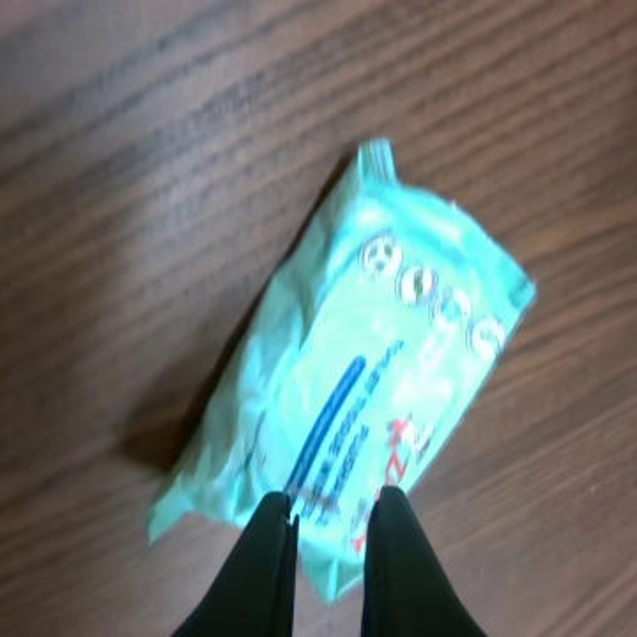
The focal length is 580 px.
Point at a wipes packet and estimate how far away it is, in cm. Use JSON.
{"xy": [399, 294], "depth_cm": 16.4}
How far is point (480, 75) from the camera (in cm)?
18.7
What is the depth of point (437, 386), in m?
0.173
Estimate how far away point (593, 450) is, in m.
0.239
